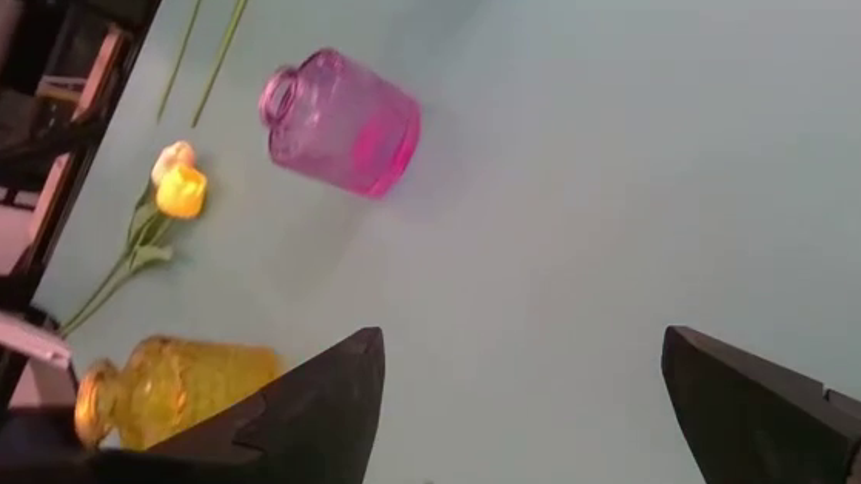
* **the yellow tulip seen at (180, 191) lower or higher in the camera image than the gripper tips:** Higher
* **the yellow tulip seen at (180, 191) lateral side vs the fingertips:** Left
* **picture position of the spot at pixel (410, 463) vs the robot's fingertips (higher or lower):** Lower
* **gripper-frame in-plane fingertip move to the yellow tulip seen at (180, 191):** Left by 267 mm / down by 33 mm
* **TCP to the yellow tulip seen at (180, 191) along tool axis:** 312 mm
